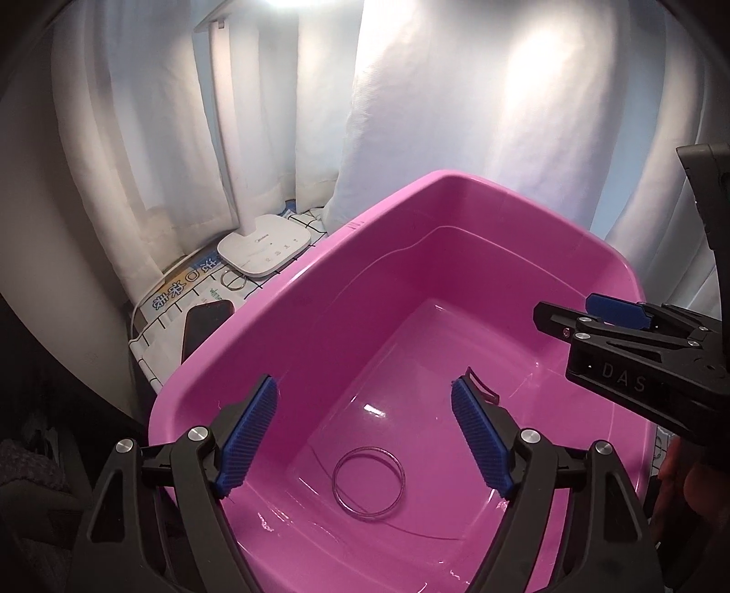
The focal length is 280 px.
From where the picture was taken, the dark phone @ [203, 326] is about 0.352 m away.
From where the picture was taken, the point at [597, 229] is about 0.236 m away.
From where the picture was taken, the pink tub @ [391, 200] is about 0.216 m away.
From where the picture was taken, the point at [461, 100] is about 0.276 m away.
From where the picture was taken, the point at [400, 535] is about 0.202 m away.
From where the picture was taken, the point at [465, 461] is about 0.252 m away.
